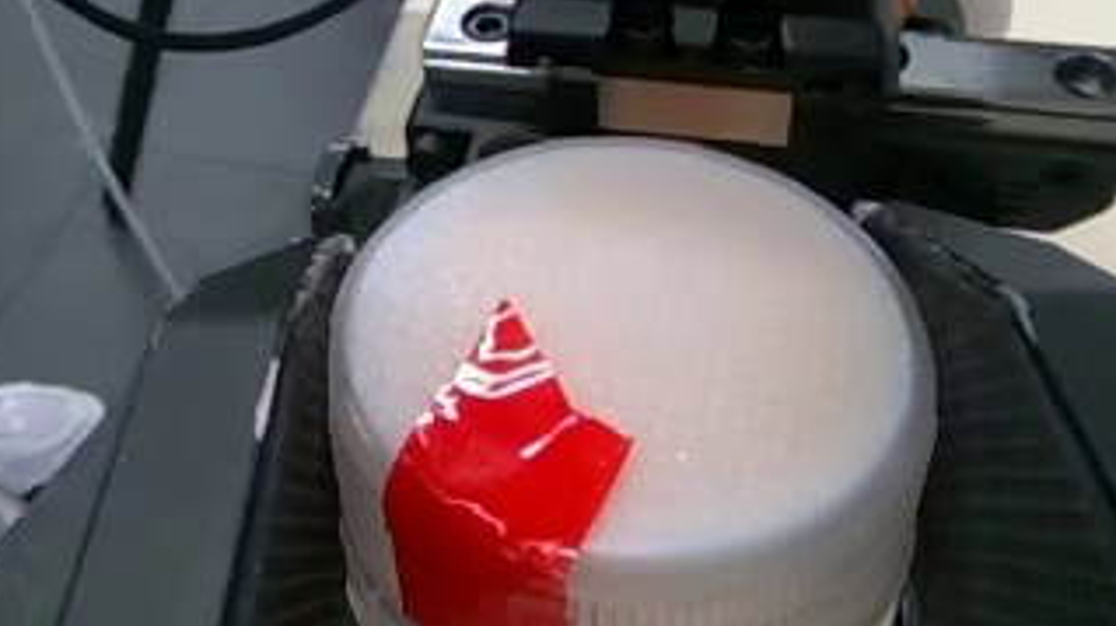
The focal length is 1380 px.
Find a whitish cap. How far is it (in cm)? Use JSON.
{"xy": [617, 389], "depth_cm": 8.2}
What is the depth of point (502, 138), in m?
0.14
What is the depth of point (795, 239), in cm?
8.7
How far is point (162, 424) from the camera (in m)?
0.07
